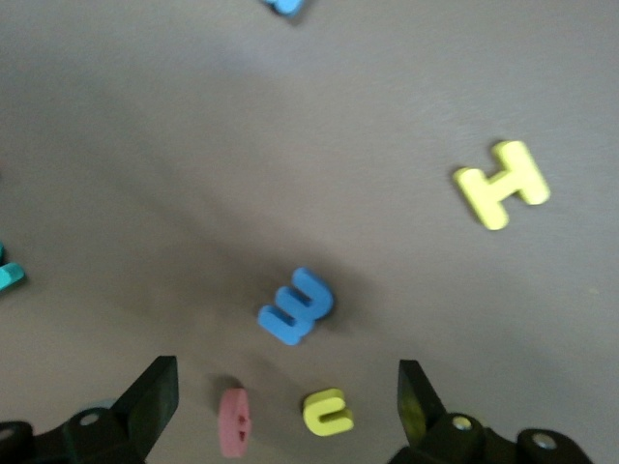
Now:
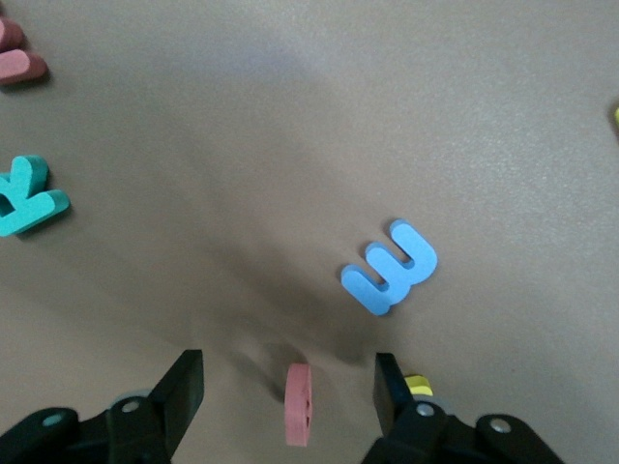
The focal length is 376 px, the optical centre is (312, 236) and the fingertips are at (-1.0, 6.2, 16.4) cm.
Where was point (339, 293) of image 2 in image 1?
[259, 329]
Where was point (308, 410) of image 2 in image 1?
[242, 426]
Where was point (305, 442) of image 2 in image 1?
[238, 453]
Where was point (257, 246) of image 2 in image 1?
[189, 295]
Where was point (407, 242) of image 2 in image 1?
[306, 285]
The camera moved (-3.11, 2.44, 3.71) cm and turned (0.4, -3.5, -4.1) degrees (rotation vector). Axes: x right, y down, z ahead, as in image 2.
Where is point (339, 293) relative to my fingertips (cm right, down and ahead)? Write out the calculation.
Same point in image 1: (259, 329)
Lens distortion: small
Corrected for the turn = (259, 329) rotated by (-0.4, 3.5, 4.1) degrees = (276, 328)
Disparity in x = 276 - 339 = -63 px
Pixels from centre = 276 - 312 = -36 px
Depth = (focal length * move right - pixels from centre * move ahead) / disparity = (376 * (-3.11) - (-36) * 3.71) / (-63) = (-1169.36 - (-133.56)) / (-63) = -1035.8 / (-63) = 16.4 cm
Right of the camera = (x - centre x) * depth / focal length = (339 - 312) * 16.4 / 376 = 1.2 cm
Down from the camera = (y - centre y) * depth / focal length = (293 - 236) * 16.4 / 376 = 2.5 cm
From the fingertips = (right, down, depth) - fingertips = (1.2, 2.5, 16.4) - (-1.0, 6.2, 16.4) = (2.2, -3.7, 0.0) cm
Is that point where the fingertips would close? no
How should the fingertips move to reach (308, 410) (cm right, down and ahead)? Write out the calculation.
Same point in image 1: (242, 426)
Lens distortion: small
Corrected for the turn = (242, 426) rotated by (-0.4, 3.5, 4.1) degrees = (252, 423)
Disparity in x = 252 - 308 = -56 px
Pixels from centre = 252 - 312 = -60 px
Depth = (focal length * move right - pixels from centre * move ahead) / disparity = (376 * (-3.11) - (-60) * 3.71) / (-56) = (-1169.36 - (-222.6)) / (-56) = -946.76 / (-56) = 16.9 cm
Right of the camera = (x - centre x) * depth / focal length = (308 - 312) * 16.9 / 376 = -0.2 cm
Down from the camera = (y - centre y) * depth / focal length = (410 - 236) * 16.9 / 376 = 7.8 cm
From the fingertips = (right, down, depth) - fingertips = (-0.2, 7.8, 16.9) - (-1.0, 6.2, 16.4) = (0.8, 1.6, 0.5) cm
Is that point where the fingertips would close? maybe
